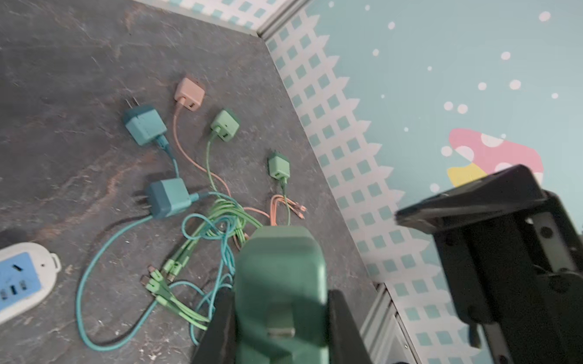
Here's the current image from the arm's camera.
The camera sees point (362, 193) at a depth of 78.0 centimeters.
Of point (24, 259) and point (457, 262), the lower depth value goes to point (457, 262).
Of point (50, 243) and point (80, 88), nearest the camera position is point (50, 243).
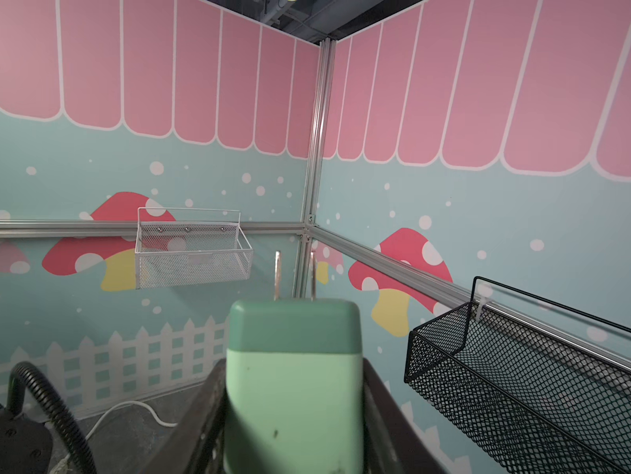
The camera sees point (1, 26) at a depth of 42.5 centimeters.
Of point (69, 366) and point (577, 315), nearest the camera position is point (577, 315).
